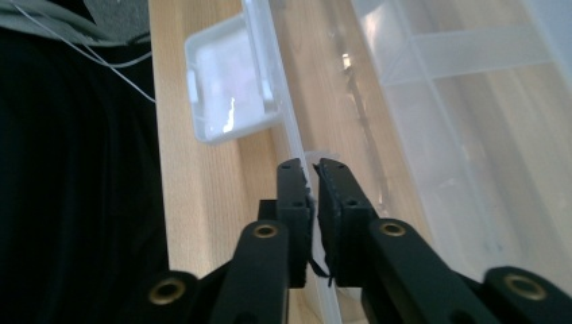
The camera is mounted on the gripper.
The spot at (91, 203) and the spot at (344, 205) differ in depth, and the closer of them is the spot at (344, 205).
Seen from the camera, the spot at (282, 89) lies at a depth of 13cm.
From the spot at (282, 89) to the spot at (91, 203) it is 17cm.
The z-distance from the camera to the spot at (31, 309) is 18cm.
